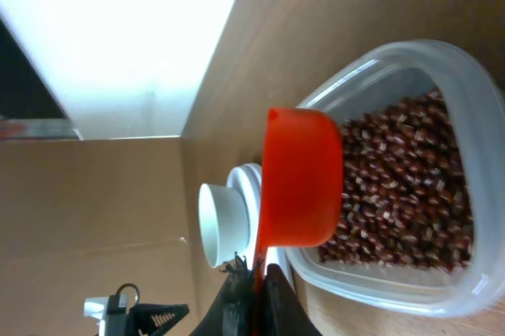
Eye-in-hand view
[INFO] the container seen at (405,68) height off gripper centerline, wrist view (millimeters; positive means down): -56
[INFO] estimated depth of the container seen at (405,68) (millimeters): 132
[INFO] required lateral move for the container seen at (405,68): right
